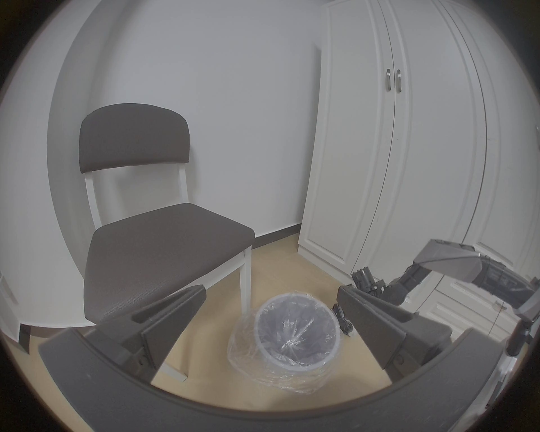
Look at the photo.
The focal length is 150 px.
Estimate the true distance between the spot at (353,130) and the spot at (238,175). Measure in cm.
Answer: 61.8 cm.
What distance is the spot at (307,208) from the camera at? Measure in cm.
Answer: 87.1 cm.
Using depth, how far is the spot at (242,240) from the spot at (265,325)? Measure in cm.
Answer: 26.8 cm.
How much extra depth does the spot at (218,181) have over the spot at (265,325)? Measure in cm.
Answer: 34.5 cm.
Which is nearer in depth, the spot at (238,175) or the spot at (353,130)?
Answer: The spot at (353,130).
